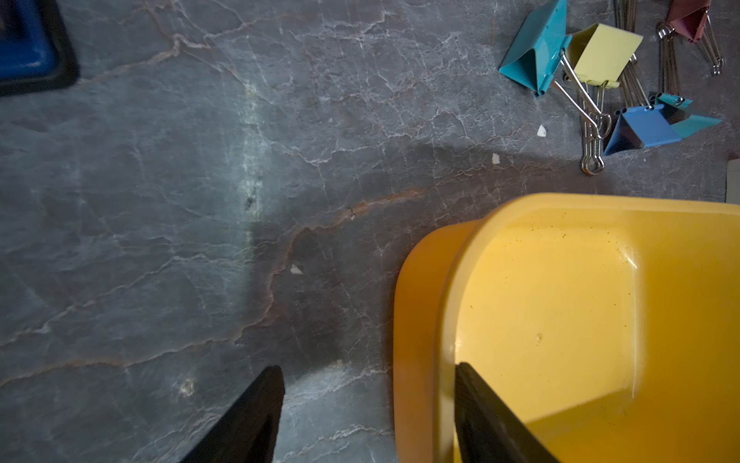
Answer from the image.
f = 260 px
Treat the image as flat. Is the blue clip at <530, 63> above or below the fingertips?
above

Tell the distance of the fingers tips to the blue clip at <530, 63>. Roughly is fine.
about 207mm

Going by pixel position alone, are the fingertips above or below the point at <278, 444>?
above

